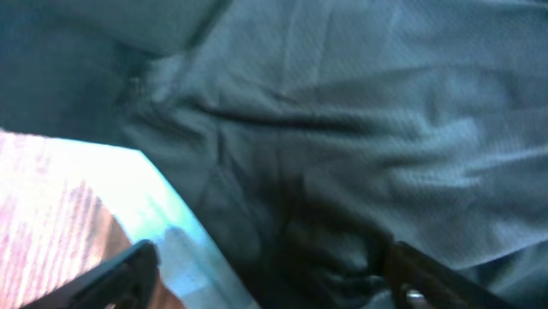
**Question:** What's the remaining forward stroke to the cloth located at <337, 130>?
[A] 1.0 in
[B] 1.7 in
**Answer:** A

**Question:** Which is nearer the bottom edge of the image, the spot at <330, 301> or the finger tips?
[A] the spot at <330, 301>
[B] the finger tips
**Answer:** A

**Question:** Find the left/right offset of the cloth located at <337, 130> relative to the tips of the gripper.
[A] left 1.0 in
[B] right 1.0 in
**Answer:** B

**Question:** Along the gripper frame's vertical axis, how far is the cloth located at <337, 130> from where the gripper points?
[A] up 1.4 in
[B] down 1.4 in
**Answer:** A

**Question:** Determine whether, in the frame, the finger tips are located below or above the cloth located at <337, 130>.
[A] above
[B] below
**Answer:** B

